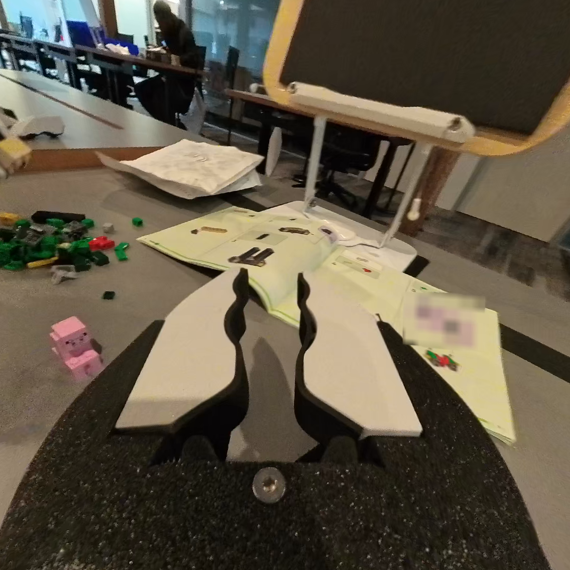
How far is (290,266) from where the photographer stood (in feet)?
0.96

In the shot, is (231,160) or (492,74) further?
(231,160)

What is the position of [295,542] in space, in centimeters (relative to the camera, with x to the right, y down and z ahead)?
(0.1, 4.0, 4.2)

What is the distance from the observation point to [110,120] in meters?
0.67

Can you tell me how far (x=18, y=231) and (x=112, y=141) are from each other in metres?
0.35

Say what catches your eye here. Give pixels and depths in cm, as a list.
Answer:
- tan brick (12,153): 15.5 cm
- instruction booklet (299,259): 30.6 cm

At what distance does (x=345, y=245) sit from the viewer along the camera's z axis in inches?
15.55

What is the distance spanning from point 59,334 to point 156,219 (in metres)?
0.25

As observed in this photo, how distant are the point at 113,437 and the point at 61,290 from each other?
23.4cm

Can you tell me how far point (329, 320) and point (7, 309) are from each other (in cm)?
25.3

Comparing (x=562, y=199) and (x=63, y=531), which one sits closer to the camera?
(x=63, y=531)

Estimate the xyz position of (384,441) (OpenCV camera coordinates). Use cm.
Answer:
(2.1, 3.4, 6.1)

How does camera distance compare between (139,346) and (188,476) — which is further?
(139,346)

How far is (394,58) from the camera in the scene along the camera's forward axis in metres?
0.30

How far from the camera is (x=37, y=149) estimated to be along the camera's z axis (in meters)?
0.41

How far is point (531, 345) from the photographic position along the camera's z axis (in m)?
0.30

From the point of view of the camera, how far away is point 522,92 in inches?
10.16

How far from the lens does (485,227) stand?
9.960 feet
